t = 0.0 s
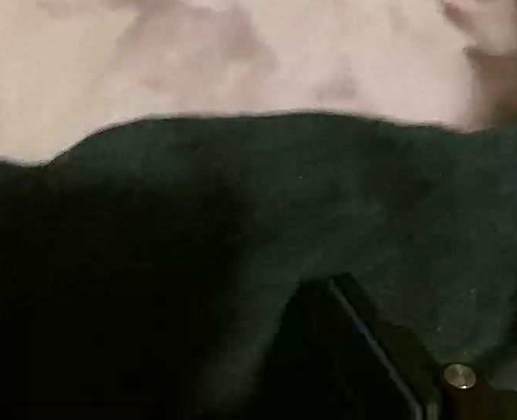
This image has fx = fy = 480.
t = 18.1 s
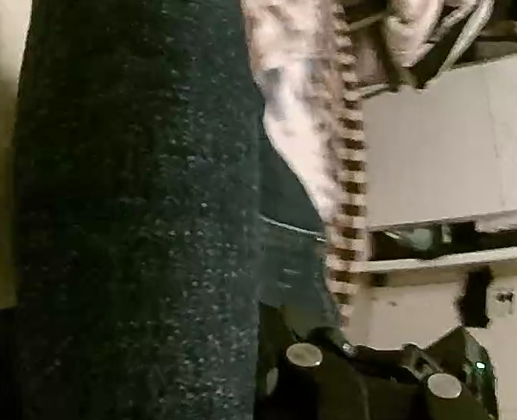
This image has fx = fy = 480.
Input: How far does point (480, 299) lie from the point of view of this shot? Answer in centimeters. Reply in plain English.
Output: The range from the camera to point (480, 299) is 226.5 centimetres.
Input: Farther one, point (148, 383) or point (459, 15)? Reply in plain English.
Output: Of point (148, 383) and point (459, 15), the one farther from the camera is point (459, 15).
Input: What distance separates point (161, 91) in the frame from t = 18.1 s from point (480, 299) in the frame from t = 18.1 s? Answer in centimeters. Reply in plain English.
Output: The vector from point (161, 91) in the frame from t = 18.1 s to point (480, 299) in the frame from t = 18.1 s has a length of 255.0 centimetres.
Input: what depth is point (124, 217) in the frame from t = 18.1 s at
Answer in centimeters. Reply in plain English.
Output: Point (124, 217) in the frame from t = 18.1 s sits 6.1 centimetres from the camera.
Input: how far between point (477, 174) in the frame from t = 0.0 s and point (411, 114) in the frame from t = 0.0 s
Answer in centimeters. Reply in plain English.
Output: In the real scene, point (477, 174) in the frame from t = 0.0 s and point (411, 114) in the frame from t = 0.0 s are separated by 3.0 centimetres, point to point.
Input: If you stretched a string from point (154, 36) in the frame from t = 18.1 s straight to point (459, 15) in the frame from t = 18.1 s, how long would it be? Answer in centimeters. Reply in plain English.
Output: The distance of point (154, 36) in the frame from t = 18.1 s from point (459, 15) in the frame from t = 18.1 s is about 166.8 centimetres.
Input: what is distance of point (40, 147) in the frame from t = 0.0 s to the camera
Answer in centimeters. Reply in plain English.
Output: Point (40, 147) in the frame from t = 0.0 s sits 13.1 centimetres from the camera.
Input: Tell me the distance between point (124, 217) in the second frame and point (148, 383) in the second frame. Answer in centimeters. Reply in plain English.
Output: The straight-line distance between point (124, 217) in the second frame and point (148, 383) in the second frame is 2.3 centimetres.
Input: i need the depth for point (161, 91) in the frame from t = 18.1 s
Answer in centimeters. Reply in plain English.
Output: The image puts point (161, 91) in the frame from t = 18.1 s at a depth of 6.5 centimetres.
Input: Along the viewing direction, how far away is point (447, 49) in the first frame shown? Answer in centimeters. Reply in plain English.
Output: The camera is separated from point (447, 49) in the first frame shown by 15.5 centimetres.
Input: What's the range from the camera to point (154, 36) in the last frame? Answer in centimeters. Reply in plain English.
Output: Relative to the camera, point (154, 36) in the last frame sits at a depth of 6.6 centimetres.
